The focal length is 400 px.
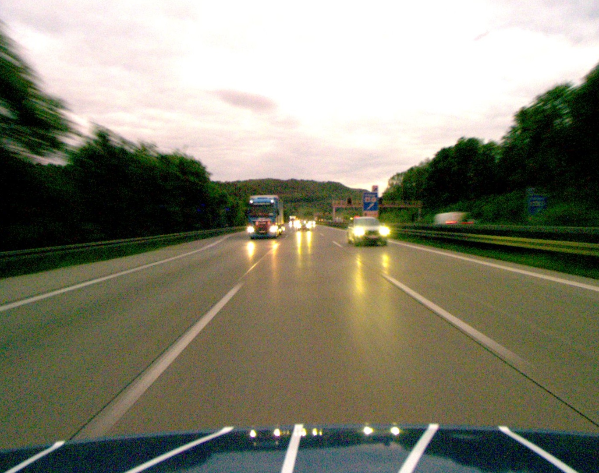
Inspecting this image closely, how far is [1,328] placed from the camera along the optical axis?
6628 millimetres

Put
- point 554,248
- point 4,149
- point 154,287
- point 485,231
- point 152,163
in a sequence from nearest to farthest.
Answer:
point 154,287 → point 554,248 → point 485,231 → point 4,149 → point 152,163

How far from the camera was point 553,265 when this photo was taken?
1143 centimetres

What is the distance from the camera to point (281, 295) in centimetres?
886

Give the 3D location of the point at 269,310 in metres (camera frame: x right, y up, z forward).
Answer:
(-0.56, -1.37, 7.47)

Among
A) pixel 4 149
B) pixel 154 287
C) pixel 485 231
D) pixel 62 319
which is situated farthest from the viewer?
pixel 4 149

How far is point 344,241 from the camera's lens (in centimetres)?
2812

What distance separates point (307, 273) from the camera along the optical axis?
1245cm

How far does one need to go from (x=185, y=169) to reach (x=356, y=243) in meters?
28.8

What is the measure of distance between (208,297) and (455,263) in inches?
351

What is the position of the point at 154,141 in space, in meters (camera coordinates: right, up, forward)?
(-14.22, 9.32, 38.72)

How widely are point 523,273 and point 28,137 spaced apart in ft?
76.2

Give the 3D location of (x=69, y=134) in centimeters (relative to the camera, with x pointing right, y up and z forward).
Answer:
(-1359, 603, 2336)

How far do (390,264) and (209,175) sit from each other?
4553 centimetres

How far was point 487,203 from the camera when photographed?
7539 centimetres

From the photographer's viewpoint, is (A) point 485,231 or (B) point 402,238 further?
(B) point 402,238

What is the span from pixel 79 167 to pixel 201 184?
77.5 feet

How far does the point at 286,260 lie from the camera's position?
54.1ft

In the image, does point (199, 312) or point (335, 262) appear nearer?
point (199, 312)

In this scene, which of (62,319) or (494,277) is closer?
(62,319)

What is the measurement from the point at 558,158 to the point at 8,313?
75385mm

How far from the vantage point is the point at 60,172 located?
26.9 m

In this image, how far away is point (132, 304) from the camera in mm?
8270
